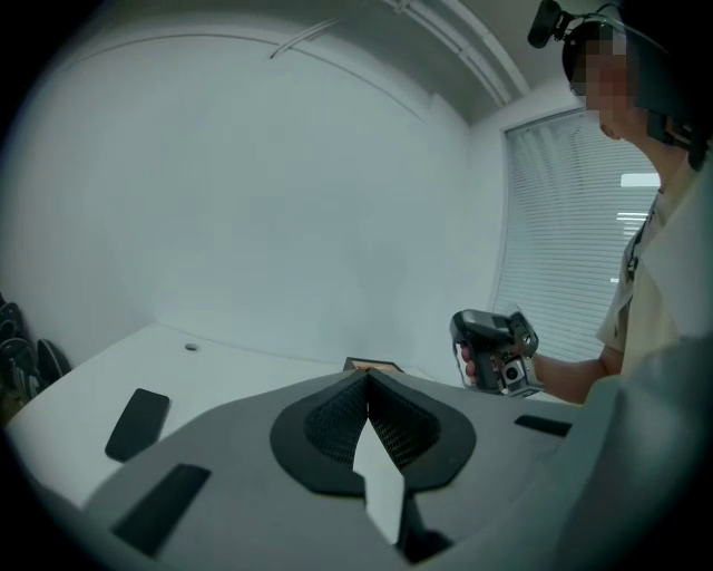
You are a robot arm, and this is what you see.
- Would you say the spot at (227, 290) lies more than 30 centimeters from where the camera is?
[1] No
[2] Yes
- 2
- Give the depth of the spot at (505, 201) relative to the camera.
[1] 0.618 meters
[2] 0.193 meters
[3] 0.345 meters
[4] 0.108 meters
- 1
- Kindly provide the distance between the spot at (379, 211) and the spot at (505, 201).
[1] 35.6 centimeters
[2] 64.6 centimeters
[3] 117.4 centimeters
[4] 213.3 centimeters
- 2
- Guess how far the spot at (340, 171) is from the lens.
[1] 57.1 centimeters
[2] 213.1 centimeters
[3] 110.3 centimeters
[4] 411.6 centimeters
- 1
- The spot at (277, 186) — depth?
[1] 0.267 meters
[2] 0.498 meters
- 2
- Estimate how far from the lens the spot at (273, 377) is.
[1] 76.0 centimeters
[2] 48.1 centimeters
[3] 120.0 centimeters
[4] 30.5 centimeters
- 2
